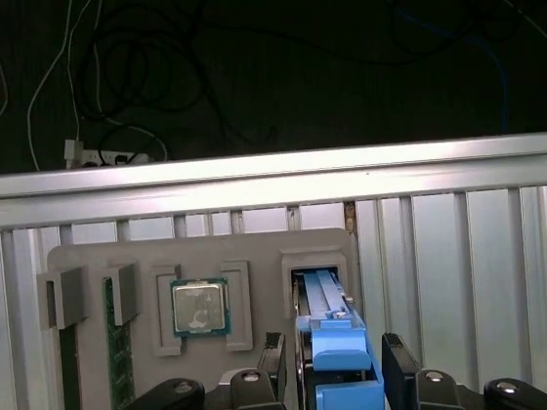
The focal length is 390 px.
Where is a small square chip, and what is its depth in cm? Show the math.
Pixel: (198, 299)
Opposite edges: (198, 280), (202, 335)
Apparent size = sqrt((202 - 198)**2 + (335 - 280)**2) = 55 px
True size ~ 3.7 cm
Distance from the camera = focal length * true size / apparent size = 390 * 3.7 / 55 = 26.2 cm
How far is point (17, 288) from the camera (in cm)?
26.6
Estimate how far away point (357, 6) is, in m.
1.11
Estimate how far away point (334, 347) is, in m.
0.12
